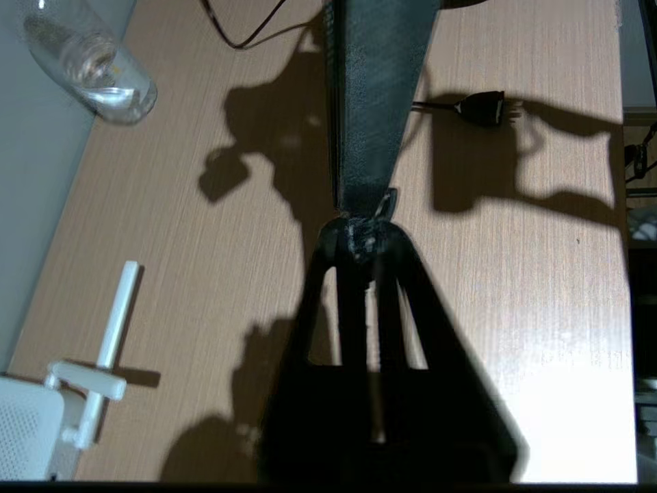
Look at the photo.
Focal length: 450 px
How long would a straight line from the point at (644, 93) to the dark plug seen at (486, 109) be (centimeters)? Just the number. 21.6
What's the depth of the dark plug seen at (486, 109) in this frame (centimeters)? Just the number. 35.6
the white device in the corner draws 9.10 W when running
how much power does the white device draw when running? 9.10 W
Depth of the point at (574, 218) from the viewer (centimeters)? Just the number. 33.5
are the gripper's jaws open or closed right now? closed
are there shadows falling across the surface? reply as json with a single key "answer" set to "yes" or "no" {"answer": "yes"}
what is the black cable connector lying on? it's lying on the wood-grain table.
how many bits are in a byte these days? eight bits
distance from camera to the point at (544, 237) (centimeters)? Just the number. 33.5
